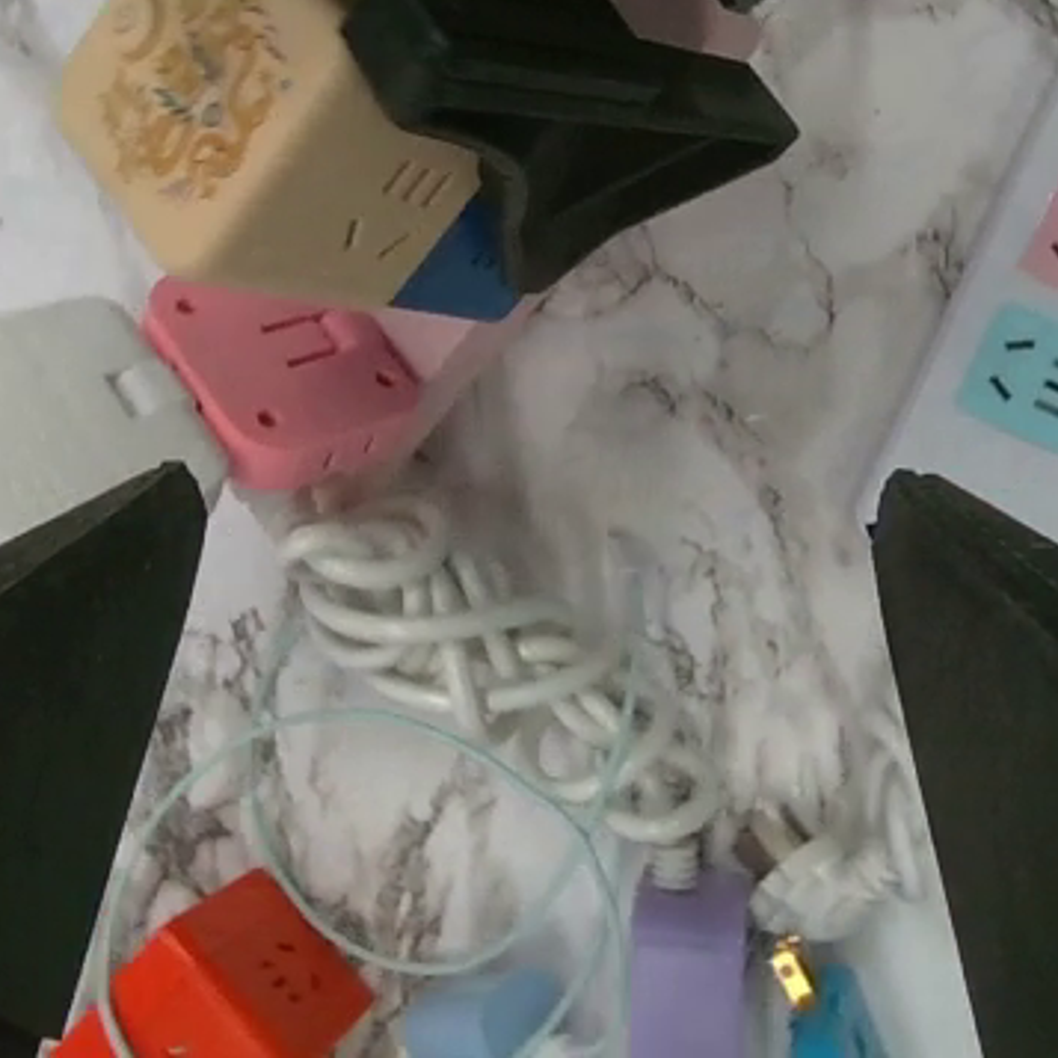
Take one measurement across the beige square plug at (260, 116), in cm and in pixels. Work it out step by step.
Real span ≈ 7.5 cm
Edges: (102, 13), (440, 234)
Span in pixels = √((440 - 102)² + (234 - 13)²) = 404 px
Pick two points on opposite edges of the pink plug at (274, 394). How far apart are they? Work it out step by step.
Real span ≈ 6.2 cm
Edges: (181, 378), (414, 420)
Span in pixels = √((414 - 181)² + (420 - 378)²) = 237 px
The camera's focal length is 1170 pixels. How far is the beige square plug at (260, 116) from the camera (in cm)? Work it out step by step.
Distance from the camera = focal length × real span / span in pixels = 1170 × 7.5 / 404 = 21.7 cm
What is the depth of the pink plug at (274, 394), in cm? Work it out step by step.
Distance from the camera = focal length × real span / span in pixels = 1170 × 6.2 / 237 = 30.6 cm
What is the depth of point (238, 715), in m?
0.395
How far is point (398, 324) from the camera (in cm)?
32.2
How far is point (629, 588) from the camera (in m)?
0.372
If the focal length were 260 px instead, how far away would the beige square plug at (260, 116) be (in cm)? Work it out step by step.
Distance from the camera = focal length × real span / span in pixels = 260 × 7.5 / 404 = 4.8 cm
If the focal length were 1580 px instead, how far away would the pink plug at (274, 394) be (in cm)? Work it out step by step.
Distance from the camera = focal length × real span / span in pixels = 1580 × 6.2 / 237 = 41.3 cm
